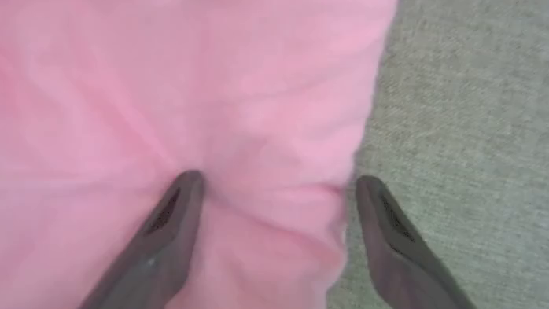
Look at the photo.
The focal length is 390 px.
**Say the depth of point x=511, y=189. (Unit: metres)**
0.108 metres

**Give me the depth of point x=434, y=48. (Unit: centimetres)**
10.6 centimetres

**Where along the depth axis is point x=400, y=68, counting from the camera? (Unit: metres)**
0.107 metres

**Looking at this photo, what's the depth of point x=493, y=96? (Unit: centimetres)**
10.6 centimetres

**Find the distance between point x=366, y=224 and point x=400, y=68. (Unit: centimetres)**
4.4 centimetres

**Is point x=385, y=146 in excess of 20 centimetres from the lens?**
no

